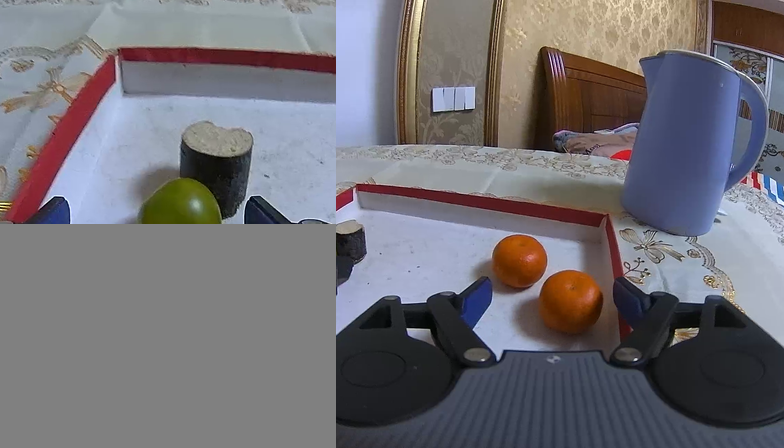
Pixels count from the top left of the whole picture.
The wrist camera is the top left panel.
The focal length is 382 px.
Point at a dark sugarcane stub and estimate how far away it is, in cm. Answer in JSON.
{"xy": [216, 167], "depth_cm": 16.3}
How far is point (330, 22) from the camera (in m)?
0.375
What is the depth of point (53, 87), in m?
0.271
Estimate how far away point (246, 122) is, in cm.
23.2
